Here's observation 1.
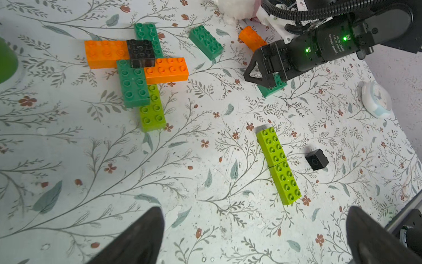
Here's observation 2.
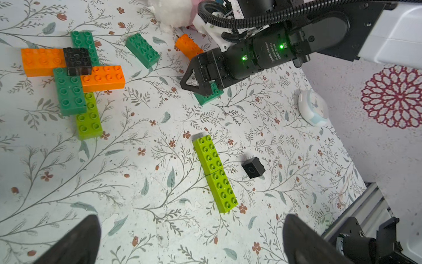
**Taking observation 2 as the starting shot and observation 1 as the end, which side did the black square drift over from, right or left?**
left

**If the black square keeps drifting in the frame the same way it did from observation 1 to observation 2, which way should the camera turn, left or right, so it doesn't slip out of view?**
left

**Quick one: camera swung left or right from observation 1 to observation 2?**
right

